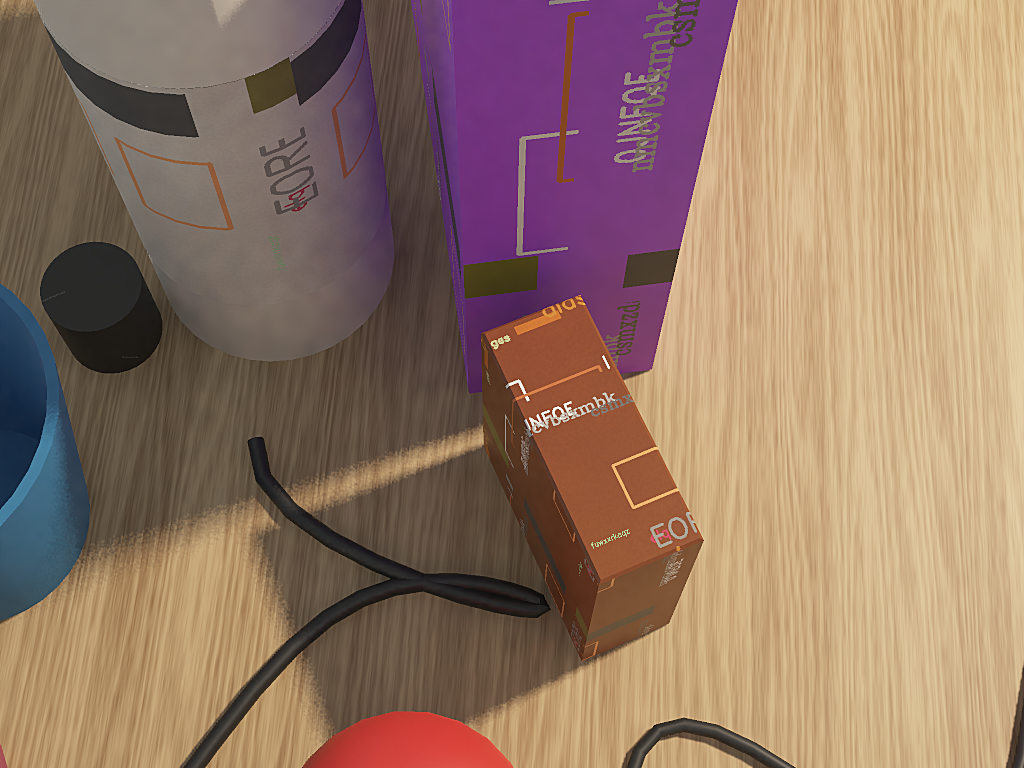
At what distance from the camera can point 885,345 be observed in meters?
0.480

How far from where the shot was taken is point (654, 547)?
367 mm

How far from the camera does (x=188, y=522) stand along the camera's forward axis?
17.92 inches

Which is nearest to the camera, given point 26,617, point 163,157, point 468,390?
point 163,157

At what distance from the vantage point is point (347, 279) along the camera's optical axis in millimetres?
449

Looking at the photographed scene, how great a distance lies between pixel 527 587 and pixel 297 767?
0.083 meters

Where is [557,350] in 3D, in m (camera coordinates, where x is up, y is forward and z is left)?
(0.009, 0.387, -0.012)

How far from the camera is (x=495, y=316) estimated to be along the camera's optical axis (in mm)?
424

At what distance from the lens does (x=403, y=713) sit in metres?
0.390

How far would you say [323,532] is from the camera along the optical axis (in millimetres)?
449

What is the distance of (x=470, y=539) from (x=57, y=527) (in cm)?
12.0

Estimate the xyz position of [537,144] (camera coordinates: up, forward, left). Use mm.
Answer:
(55, 344, -6)

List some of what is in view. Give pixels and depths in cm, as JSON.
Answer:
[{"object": "cap", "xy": [101, 307], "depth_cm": 44.9}]

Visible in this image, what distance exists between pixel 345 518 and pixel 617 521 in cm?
11.6

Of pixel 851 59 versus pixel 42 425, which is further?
pixel 851 59

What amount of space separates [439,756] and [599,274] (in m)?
0.134

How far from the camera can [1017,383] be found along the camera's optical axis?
476 mm

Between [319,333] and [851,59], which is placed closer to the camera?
[319,333]
